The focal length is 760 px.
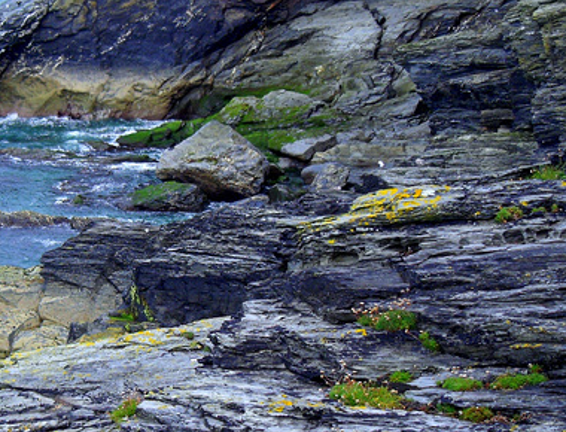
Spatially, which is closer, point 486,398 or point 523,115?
point 486,398

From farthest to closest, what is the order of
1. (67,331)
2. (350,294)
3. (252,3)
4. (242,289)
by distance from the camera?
(252,3)
(67,331)
(242,289)
(350,294)

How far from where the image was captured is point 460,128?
3687cm

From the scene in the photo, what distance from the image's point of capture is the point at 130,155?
169ft

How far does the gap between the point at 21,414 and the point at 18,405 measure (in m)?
0.55

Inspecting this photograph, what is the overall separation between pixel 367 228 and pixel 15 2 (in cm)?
5197

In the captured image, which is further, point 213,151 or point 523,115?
point 213,151

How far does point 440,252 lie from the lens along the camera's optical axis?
18.2 meters

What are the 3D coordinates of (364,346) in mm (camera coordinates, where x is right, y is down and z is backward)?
(1661, 2734, -16458)

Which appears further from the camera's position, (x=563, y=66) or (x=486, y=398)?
(x=563, y=66)

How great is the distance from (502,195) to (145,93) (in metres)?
43.6

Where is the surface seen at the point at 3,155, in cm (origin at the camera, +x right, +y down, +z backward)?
(-1990, -430, -5215)

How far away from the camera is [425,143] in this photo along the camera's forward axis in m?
39.2

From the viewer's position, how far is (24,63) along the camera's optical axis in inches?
2373

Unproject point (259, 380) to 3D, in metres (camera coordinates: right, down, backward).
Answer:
(-0.52, 3.45, -16.14)

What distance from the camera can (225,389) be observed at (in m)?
15.7

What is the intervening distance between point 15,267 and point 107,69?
2833 centimetres

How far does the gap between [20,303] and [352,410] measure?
789 inches

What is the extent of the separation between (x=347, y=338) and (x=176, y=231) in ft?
44.3

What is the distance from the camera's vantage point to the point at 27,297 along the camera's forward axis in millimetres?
30717

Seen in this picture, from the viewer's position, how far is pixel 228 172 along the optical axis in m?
42.6

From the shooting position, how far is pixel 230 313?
23.3 meters

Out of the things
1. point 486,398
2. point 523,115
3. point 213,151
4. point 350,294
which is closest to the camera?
point 486,398
